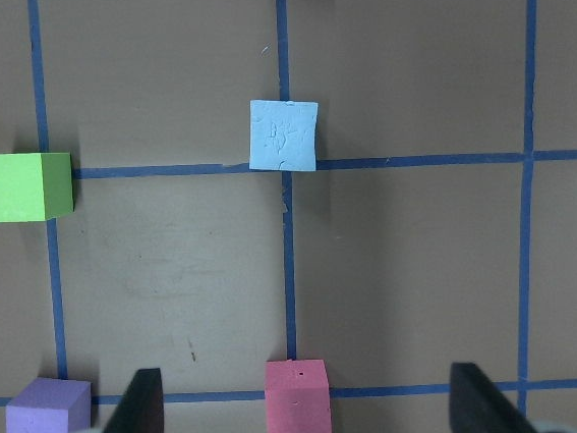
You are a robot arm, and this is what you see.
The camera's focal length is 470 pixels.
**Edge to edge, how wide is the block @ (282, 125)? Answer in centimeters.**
approximately 5.5cm

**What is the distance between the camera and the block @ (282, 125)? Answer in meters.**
approximately 0.408m

